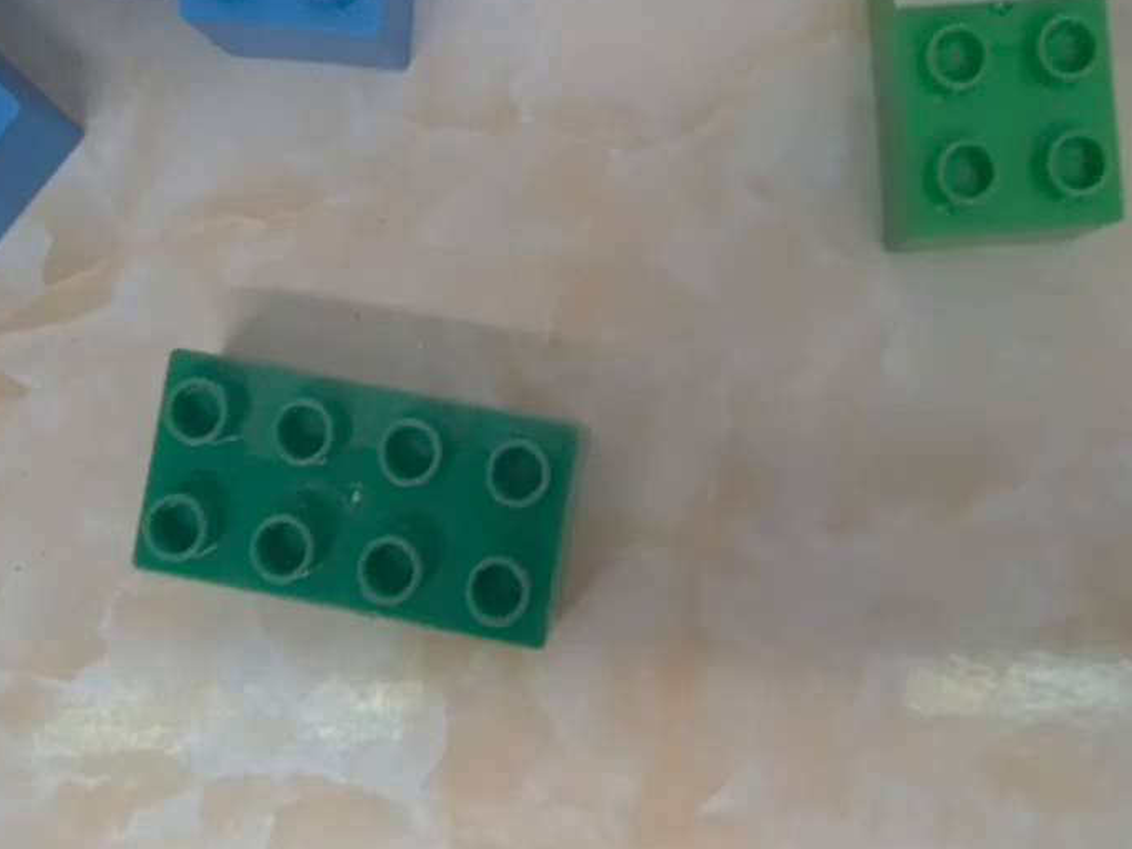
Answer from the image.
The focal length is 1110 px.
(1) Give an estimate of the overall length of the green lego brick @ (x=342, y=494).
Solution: 6.4 centimetres.
